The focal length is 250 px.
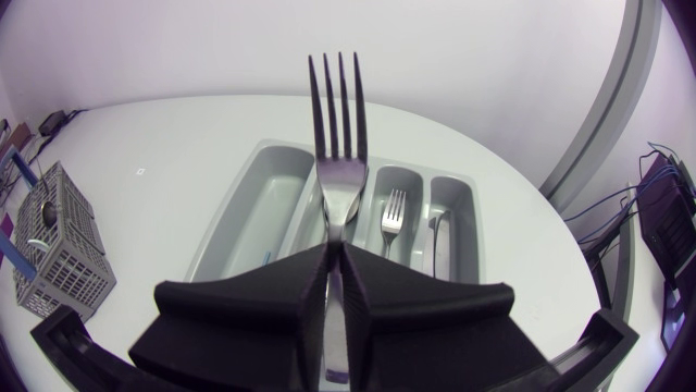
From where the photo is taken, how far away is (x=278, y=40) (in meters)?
0.435

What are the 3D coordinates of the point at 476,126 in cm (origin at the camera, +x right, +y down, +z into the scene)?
(33.9, -13.8, 52.6)

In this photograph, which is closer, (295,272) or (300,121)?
(295,272)

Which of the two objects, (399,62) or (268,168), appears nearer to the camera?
(268,168)

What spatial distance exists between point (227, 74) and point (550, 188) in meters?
0.733

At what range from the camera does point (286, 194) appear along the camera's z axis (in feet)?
1.076

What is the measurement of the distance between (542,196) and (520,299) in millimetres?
224

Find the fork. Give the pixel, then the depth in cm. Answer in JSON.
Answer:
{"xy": [342, 176], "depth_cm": 10.5}

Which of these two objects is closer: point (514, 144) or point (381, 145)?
point (381, 145)

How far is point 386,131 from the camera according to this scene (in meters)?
0.432

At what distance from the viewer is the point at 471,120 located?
0.516 metres

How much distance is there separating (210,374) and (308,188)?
23.7cm

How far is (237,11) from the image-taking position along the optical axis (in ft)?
1.260

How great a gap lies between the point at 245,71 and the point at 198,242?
39.5cm

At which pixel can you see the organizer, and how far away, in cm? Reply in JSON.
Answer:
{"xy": [245, 218], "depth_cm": 28.6}

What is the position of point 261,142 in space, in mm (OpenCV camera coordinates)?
(-101, -54, 312)

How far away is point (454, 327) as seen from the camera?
4.1 cm

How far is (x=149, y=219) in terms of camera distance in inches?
11.33

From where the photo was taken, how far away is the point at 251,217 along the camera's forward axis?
0.977 feet
